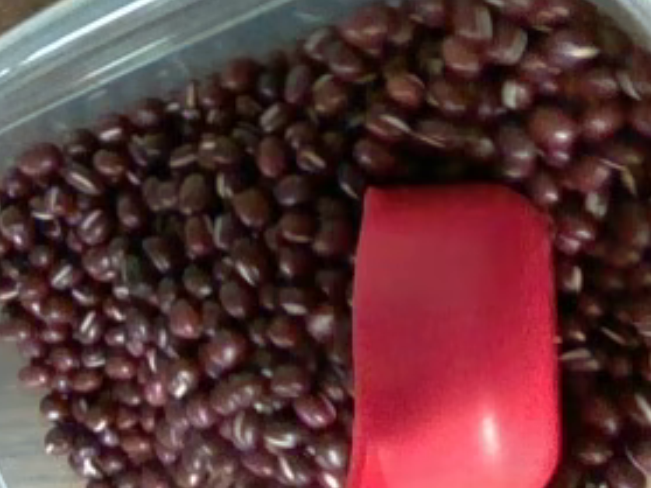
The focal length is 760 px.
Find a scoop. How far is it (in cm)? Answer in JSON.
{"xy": [456, 437], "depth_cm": 10.7}
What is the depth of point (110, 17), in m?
0.11
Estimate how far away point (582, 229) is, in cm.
11.5
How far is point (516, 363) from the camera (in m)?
0.11
